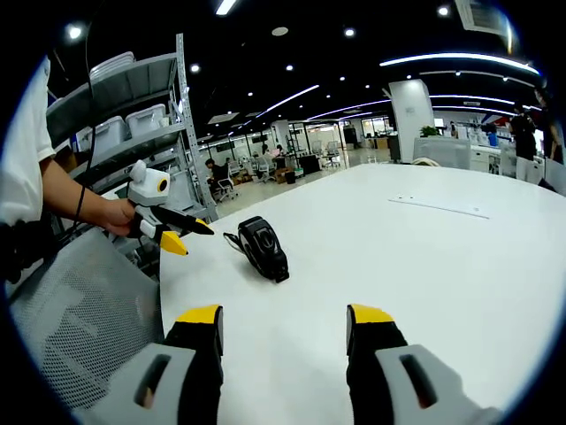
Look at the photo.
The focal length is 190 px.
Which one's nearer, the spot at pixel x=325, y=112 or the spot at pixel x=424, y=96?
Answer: the spot at pixel x=424, y=96
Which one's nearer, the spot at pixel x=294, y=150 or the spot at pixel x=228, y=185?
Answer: the spot at pixel x=228, y=185
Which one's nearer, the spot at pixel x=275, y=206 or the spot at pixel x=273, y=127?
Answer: the spot at pixel x=275, y=206
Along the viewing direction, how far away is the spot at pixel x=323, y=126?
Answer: approximately 5.05 m
